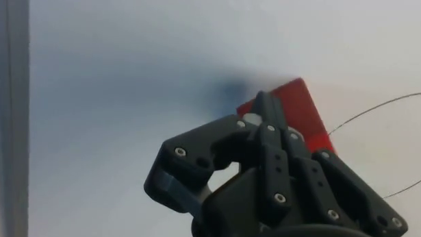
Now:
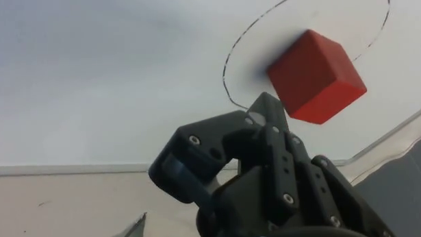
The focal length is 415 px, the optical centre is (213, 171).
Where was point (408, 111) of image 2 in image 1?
out of view
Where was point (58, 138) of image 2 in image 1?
[156, 229]
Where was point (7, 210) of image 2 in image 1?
out of view
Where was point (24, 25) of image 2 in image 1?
[130, 144]
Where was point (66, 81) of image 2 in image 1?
hidden
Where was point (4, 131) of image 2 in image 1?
[113, 222]
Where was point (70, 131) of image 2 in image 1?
[165, 223]
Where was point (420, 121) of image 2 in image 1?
out of view
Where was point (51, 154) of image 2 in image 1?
out of view
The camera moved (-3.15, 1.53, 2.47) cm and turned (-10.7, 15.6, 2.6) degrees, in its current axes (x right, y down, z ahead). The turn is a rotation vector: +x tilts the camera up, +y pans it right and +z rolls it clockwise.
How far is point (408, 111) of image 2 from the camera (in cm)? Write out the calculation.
Match in image 1: out of view, so can't triangulate
Depth ≈ 55.1 cm
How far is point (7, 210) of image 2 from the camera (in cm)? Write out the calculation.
Match in image 1: out of view, so can't triangulate
Depth ≈ 45.4 cm
